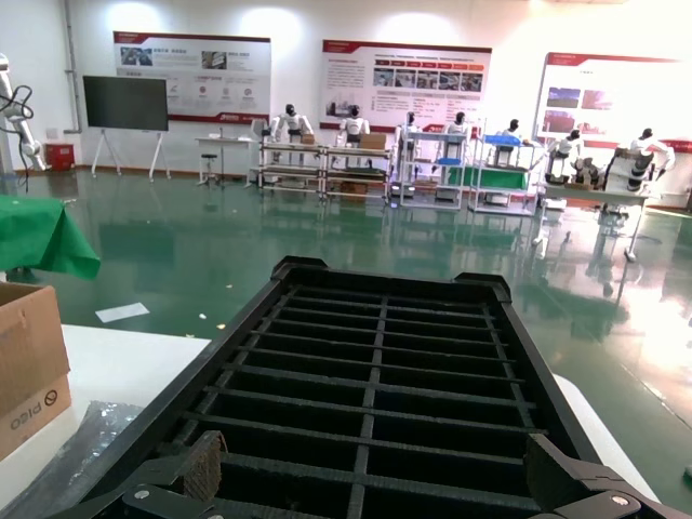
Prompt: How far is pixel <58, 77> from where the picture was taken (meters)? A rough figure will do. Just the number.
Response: 6.41

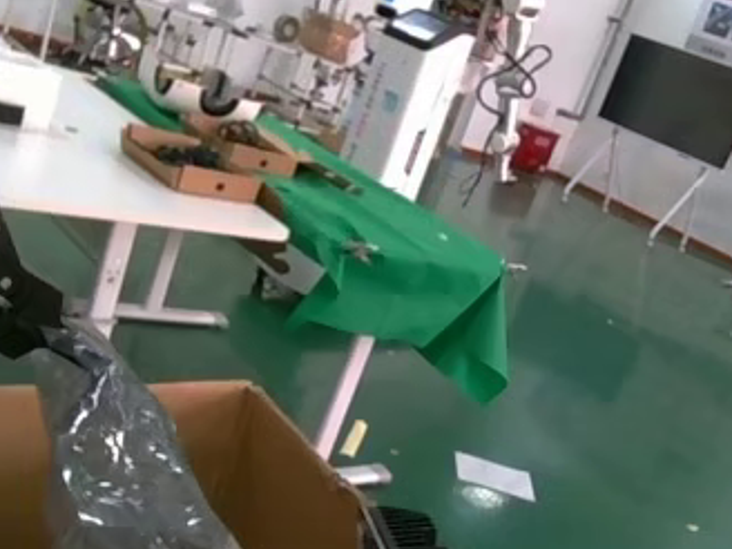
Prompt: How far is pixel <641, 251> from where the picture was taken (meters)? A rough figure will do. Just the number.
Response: 7.12

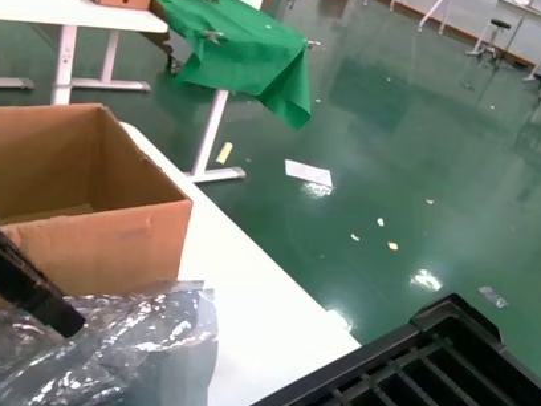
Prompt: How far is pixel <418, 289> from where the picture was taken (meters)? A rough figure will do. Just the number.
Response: 2.17

